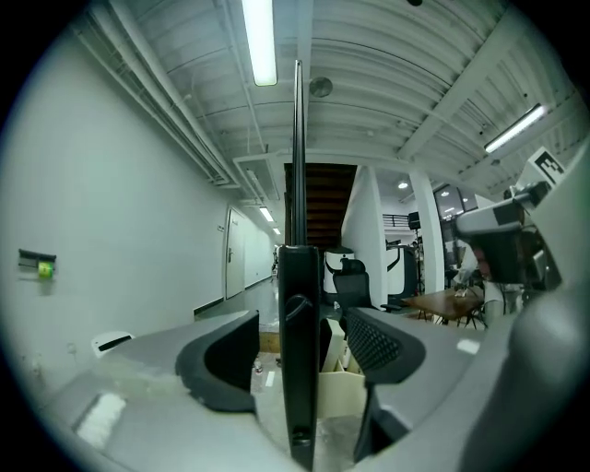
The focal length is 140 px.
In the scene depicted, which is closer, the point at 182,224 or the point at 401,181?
the point at 182,224

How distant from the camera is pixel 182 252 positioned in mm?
1589

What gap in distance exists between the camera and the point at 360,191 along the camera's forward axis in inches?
89.55

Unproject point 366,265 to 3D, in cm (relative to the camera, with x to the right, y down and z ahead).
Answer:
(114.1, 46.2, 213.3)

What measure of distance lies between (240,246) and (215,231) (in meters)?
1.015

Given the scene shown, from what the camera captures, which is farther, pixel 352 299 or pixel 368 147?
pixel 368 147

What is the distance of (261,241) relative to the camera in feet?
13.544

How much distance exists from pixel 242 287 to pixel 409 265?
371.6cm

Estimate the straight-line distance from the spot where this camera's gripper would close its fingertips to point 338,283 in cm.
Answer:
145.2

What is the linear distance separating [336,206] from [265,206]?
1727 mm

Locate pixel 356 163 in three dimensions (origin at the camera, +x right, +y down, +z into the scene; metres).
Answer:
(0.897, -1.117, 1.877)

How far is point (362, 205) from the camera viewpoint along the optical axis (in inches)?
88.38

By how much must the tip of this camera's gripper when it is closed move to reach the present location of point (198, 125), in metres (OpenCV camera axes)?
(-1.108, -1.301, 1.002)

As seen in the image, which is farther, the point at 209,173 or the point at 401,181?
the point at 401,181

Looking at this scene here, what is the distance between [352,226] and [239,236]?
2623mm

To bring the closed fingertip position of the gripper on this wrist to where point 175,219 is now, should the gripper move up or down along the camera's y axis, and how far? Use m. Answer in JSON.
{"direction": "up", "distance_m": 0.279}

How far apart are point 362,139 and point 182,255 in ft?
10.007

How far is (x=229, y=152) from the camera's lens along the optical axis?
1903 mm

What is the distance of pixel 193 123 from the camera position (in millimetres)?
1036

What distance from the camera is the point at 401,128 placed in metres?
1.355

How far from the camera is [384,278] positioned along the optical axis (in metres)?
1.701

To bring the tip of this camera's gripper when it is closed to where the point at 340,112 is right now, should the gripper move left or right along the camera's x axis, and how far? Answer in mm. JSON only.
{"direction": "right", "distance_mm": 515}

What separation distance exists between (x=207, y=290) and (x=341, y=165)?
10.293ft

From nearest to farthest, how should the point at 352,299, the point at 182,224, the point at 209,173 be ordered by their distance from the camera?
the point at 352,299 → the point at 182,224 → the point at 209,173

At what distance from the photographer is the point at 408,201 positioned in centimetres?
336.8

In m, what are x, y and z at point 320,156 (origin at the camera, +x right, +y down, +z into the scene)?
(0.326, -1.139, 1.782)

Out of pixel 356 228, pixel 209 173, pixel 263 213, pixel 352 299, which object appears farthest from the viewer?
pixel 263 213
